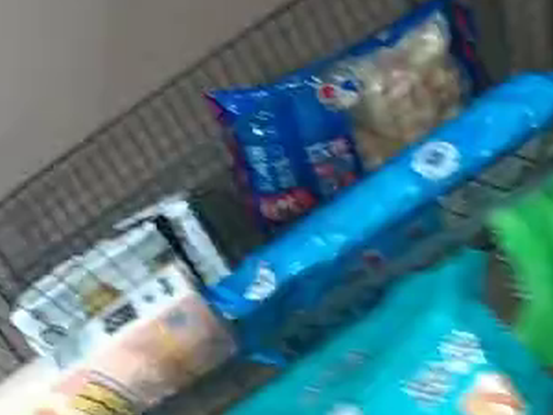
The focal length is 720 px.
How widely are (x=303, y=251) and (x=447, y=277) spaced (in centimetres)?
17.5

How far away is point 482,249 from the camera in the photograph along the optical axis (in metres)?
0.214

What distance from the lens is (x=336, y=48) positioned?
0.560 m

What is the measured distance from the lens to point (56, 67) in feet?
1.769

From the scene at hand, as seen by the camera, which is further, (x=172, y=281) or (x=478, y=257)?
(x=172, y=281)

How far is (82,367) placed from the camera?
367 mm

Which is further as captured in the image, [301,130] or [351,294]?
[301,130]

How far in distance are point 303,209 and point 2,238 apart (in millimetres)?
239

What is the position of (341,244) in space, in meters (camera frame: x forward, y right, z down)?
(0.372, 0.033, 0.019)

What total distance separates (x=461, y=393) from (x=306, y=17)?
413 millimetres

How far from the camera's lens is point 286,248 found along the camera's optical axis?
0.381 m

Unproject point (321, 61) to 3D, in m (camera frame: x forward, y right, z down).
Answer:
(0.521, 0.031, -0.103)

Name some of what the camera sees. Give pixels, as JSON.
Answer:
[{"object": "wire rack", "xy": [41, 216]}]

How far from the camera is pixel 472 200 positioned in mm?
379

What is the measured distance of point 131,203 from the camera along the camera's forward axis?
21.94 inches

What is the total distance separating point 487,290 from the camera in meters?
0.209

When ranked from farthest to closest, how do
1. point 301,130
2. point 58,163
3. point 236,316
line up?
point 58,163, point 301,130, point 236,316

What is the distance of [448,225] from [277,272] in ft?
0.299
